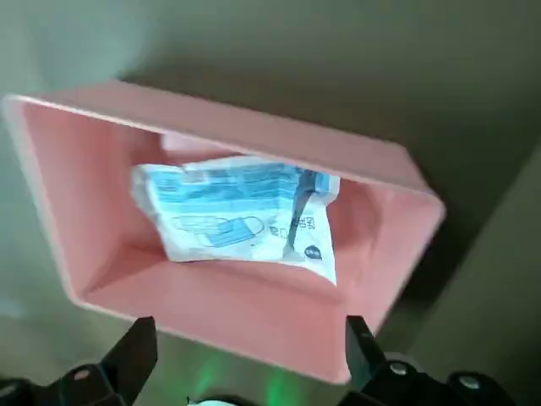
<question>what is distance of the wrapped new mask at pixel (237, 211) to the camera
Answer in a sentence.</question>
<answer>It's roughly 13.7 in from the lens.</answer>
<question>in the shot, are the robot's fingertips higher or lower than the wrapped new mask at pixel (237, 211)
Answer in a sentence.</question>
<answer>In the shot, the robot's fingertips appear lower than the wrapped new mask at pixel (237, 211).</answer>
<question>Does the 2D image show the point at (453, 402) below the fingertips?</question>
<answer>Yes.</answer>
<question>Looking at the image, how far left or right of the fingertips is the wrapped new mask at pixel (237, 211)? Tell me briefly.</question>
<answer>From here, 1.1 in to the left.</answer>
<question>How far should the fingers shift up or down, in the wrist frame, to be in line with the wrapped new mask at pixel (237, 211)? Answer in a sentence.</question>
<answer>Moving 1.0 in up aligns it.</answer>
